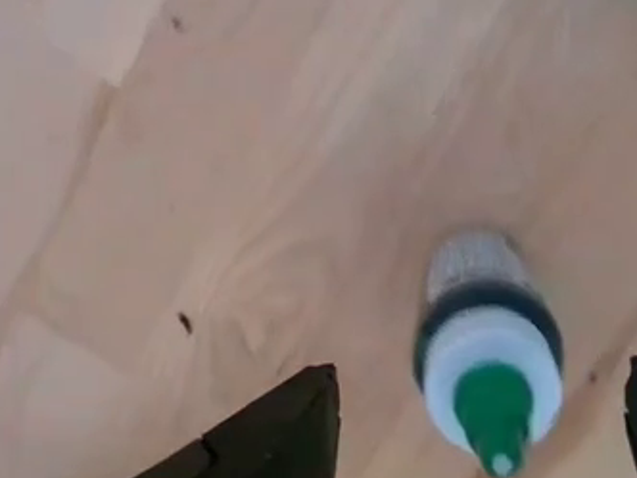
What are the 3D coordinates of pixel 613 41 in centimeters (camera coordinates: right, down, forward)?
(9.4, -6.3, 18.8)

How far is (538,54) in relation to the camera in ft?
0.636

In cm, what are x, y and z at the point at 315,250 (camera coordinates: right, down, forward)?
(0.0, 0.4, 22.3)

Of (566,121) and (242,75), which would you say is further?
(242,75)

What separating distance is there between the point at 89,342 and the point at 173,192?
67mm

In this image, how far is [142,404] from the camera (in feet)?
0.812

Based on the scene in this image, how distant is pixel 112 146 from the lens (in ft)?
0.757

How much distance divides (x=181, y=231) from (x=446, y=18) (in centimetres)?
11.7

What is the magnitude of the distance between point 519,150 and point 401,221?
0.046m

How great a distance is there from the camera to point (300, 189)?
0.220m

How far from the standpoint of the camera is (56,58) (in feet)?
0.751

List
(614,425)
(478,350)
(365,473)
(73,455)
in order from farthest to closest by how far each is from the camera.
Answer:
1. (73,455)
2. (365,473)
3. (614,425)
4. (478,350)

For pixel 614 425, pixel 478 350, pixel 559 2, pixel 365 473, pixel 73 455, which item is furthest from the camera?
pixel 73 455

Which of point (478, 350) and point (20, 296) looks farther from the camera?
point (20, 296)

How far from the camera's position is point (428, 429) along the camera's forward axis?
0.743 feet

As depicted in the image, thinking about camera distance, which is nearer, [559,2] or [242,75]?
[559,2]

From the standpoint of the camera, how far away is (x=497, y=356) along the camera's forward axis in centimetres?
11.5

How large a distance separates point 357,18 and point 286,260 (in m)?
0.085

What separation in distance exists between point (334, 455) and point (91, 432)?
0.601 ft

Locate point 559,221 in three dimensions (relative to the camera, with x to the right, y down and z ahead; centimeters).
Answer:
(8.2, -0.6, 20.2)

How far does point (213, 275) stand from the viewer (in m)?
0.232

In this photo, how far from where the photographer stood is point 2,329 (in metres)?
0.253

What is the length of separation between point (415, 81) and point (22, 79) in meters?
0.135
